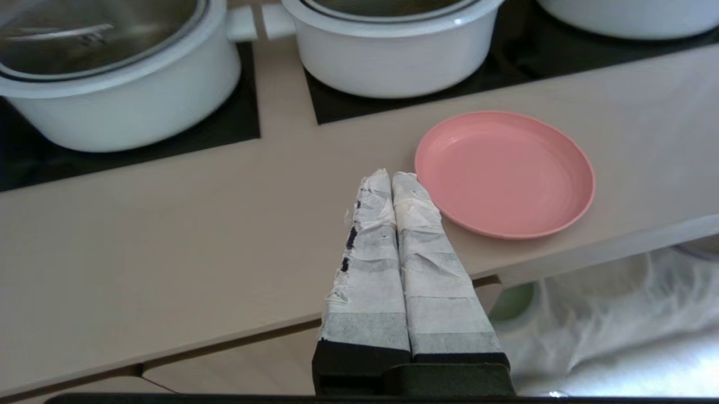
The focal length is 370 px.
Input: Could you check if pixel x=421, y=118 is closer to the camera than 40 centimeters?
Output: no
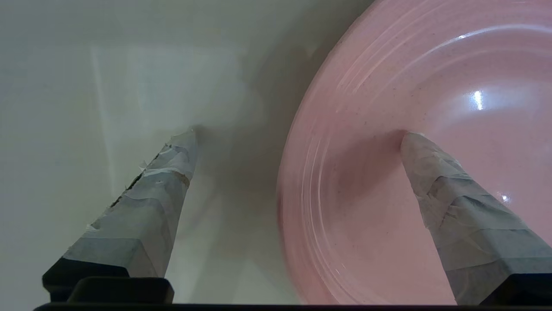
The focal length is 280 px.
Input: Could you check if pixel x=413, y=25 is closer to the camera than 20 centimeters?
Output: yes
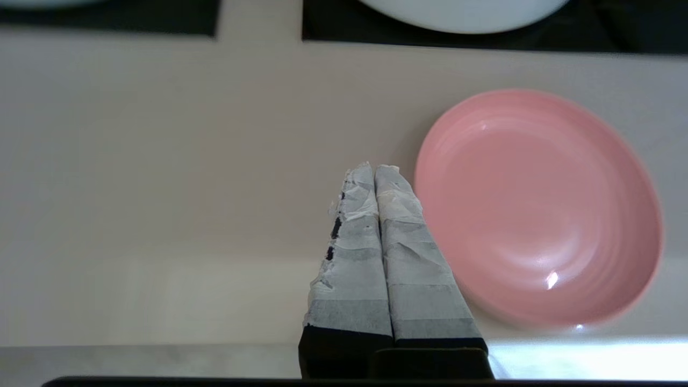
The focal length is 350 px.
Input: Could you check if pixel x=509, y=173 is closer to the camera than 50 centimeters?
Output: yes
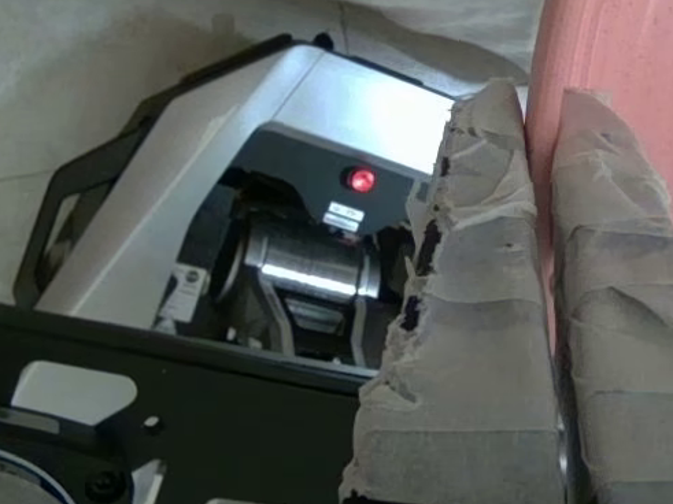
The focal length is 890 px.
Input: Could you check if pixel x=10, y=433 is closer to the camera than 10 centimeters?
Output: no
